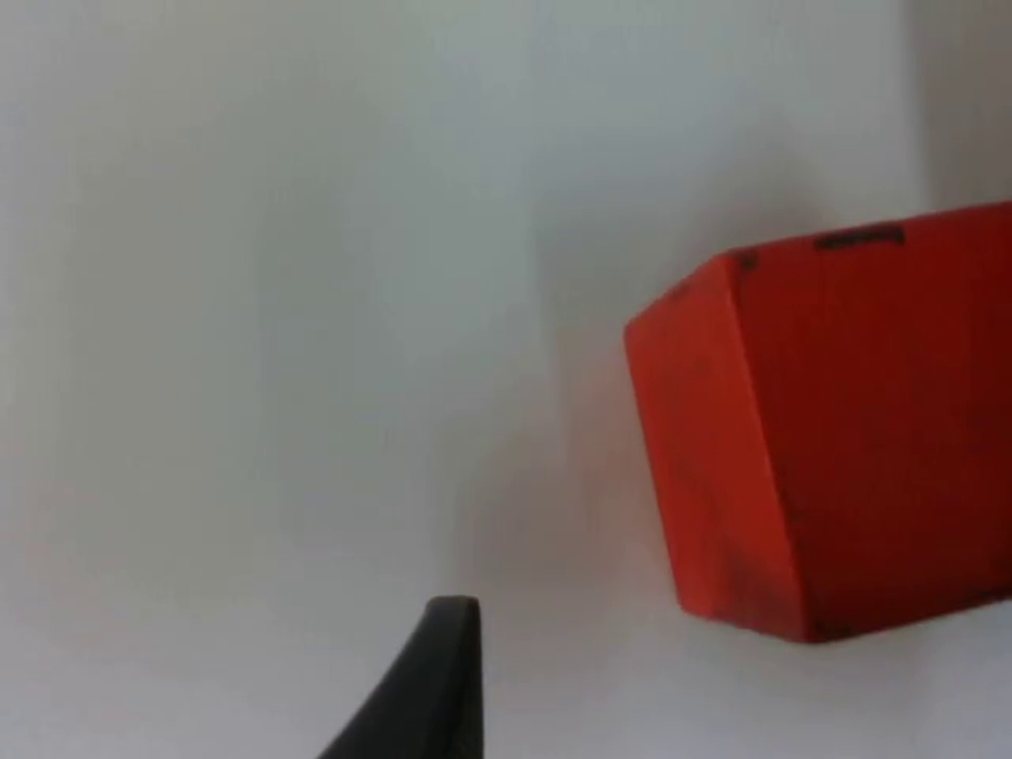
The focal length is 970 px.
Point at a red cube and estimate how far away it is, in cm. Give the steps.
Position in the image: (824, 378)
Endpoints: (812, 237), (880, 628)
Span in the image = √((880 − 812)² + (628 − 237)²) = 397 px
Physical span ≈ 4.9 cm
Depth = focal length × physical span ÷ span in the image = 970 × 4.9 ÷ 397 = 12.0 cm
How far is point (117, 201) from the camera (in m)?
0.16
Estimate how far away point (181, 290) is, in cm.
16.2
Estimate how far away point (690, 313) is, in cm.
13.5
